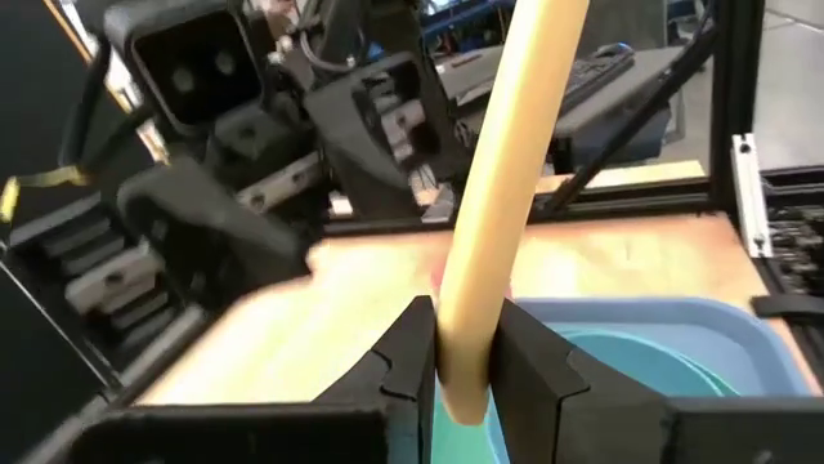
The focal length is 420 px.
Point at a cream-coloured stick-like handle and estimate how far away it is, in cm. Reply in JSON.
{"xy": [547, 19], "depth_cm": 7.4}
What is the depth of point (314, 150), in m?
0.200
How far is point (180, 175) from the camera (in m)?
0.152
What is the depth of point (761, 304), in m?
0.400
